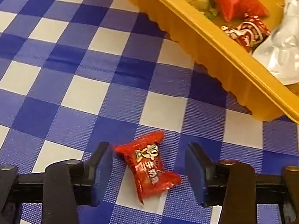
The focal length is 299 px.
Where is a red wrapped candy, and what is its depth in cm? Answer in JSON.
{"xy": [148, 165], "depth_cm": 16.1}
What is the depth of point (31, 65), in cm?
22.4
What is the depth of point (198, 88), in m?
0.216
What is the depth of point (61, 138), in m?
0.188
